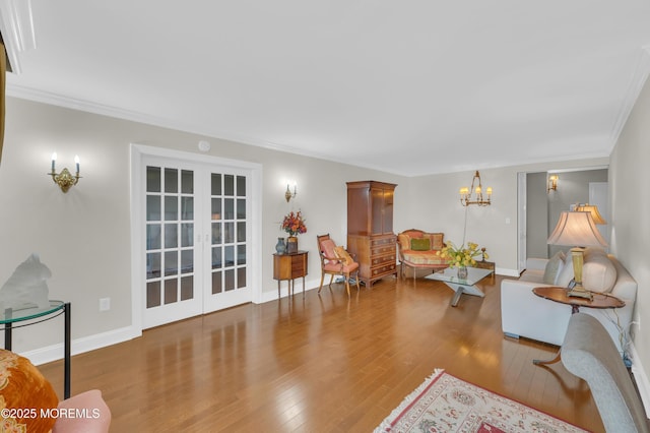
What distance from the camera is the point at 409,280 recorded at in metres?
5.93

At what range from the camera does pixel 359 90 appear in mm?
2561

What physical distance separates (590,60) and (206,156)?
389 cm

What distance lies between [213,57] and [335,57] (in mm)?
878

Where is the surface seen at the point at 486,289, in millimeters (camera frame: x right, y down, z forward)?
(2937, 1316, 5113)

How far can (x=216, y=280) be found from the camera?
13.1 feet

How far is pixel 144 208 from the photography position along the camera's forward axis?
332 cm

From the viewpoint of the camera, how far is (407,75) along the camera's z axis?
89.7 inches

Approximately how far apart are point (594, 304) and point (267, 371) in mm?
2799

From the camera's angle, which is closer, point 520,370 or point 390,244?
point 520,370

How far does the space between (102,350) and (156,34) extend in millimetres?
3008

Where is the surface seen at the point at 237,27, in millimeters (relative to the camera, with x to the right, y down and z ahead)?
(-535, -1148, 1719)

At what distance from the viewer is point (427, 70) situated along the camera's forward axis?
7.22 ft

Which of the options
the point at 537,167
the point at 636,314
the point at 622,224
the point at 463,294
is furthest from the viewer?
the point at 537,167

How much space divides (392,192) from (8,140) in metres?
5.57

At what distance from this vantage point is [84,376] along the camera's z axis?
242 centimetres

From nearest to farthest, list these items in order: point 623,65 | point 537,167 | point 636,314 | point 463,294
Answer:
1. point 623,65
2. point 636,314
3. point 463,294
4. point 537,167

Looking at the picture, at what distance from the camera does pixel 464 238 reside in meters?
6.80

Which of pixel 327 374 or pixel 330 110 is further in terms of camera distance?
pixel 330 110

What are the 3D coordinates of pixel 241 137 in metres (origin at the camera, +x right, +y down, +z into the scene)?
(-1.19, -1.12, 4.00)

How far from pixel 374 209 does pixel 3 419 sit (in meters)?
5.16

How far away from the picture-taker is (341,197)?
5691 mm
